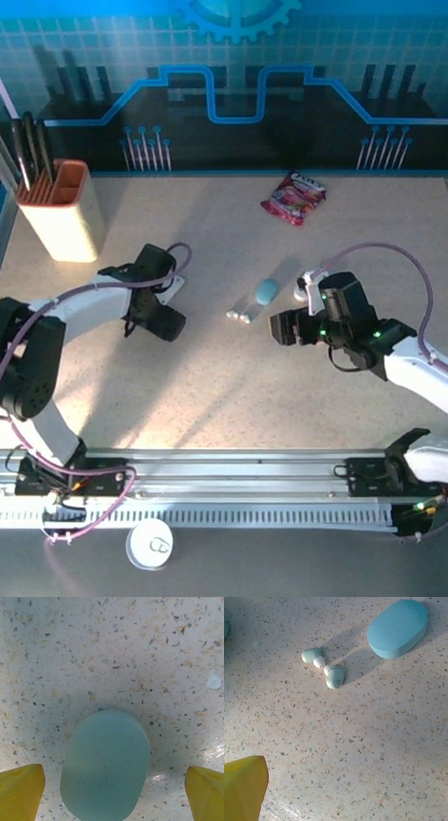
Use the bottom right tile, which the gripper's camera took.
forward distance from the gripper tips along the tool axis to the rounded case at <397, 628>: 13.7 centimetres.
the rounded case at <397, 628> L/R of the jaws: Right.
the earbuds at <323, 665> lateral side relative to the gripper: Left.
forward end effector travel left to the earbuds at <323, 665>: 15.3 centimetres.
